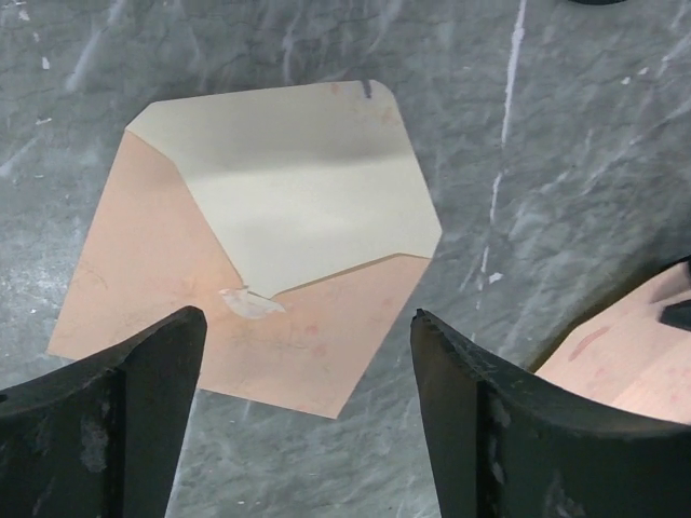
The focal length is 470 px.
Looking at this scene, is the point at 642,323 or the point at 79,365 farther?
the point at 642,323

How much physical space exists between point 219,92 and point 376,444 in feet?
0.77

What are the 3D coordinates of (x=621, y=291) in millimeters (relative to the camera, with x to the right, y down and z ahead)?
(183, 22, 316)

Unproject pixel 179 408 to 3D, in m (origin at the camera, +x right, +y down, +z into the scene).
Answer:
(-0.045, 0.041, 0.124)

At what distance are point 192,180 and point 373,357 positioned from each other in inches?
5.63

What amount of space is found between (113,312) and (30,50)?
0.11 meters

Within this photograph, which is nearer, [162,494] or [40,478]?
[40,478]

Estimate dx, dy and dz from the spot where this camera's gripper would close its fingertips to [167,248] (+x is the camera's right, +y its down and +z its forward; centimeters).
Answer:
(-6.8, -2.3, 5.9)

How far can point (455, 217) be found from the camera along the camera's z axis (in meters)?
0.25

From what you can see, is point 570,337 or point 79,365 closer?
point 79,365

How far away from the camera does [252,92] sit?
0.629 ft

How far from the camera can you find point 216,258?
217 mm

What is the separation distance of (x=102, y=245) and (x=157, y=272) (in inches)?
1.03

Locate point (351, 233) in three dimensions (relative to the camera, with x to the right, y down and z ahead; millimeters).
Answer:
(3, -12, 231)

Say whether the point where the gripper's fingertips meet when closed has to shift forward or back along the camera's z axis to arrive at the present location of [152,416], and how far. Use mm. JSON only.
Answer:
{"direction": "back", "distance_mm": 45}

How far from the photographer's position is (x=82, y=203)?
7.43 inches

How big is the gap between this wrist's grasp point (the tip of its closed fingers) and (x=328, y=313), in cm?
10.1

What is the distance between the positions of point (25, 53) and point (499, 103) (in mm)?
202

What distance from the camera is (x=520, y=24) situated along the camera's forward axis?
0.711ft

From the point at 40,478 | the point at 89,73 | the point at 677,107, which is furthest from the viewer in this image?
the point at 677,107

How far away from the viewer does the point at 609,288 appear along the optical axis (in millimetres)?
311

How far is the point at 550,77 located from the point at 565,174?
55 millimetres

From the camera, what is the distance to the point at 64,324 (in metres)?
0.21

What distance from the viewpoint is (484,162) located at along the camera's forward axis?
24.1 centimetres

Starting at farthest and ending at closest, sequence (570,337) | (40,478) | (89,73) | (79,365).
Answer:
(570,337), (89,73), (79,365), (40,478)

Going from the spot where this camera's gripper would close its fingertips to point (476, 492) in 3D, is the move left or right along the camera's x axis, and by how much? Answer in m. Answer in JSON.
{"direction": "right", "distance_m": 0.037}

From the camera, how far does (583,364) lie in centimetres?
32.4
